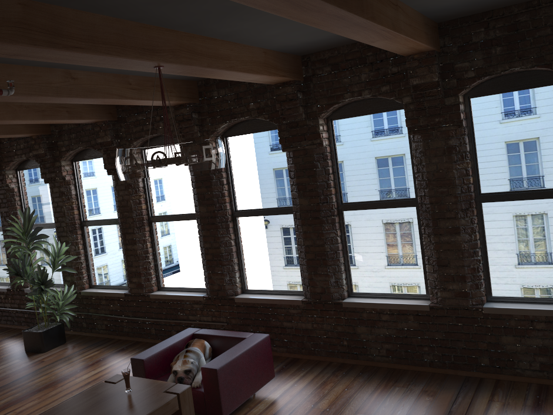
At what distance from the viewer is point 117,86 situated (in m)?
5.25

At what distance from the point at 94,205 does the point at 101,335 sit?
1950 millimetres

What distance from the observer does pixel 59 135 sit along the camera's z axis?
781 centimetres

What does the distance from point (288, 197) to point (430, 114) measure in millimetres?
1962

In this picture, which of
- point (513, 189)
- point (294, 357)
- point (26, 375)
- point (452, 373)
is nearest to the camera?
point (513, 189)

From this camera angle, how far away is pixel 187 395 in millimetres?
4386

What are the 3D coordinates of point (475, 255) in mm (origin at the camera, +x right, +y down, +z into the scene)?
(1906, 457, 4988)

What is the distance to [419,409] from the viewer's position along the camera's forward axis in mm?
4640

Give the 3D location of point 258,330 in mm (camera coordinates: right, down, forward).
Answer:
(-220, 1484, 6425)

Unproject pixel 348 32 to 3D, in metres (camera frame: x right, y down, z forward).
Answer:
(0.49, -1.19, 3.47)

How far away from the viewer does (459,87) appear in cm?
473

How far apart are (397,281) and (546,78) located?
246 centimetres

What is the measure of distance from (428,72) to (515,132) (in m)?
0.99

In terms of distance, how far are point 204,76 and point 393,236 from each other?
2.57 meters

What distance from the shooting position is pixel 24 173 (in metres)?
8.78

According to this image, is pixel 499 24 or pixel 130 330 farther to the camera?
pixel 130 330

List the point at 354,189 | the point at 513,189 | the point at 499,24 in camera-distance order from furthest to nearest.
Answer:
the point at 354,189
the point at 513,189
the point at 499,24

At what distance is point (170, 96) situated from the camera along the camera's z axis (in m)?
5.90

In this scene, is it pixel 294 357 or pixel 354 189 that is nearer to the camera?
pixel 354 189

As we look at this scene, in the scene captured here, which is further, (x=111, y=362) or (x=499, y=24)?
(x=111, y=362)

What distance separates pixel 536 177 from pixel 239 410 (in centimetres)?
352

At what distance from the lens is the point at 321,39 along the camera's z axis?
481cm

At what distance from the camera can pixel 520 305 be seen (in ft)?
15.9
